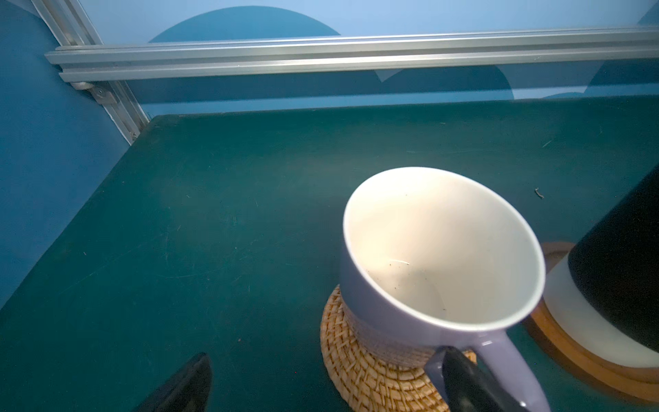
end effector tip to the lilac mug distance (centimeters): 9.3
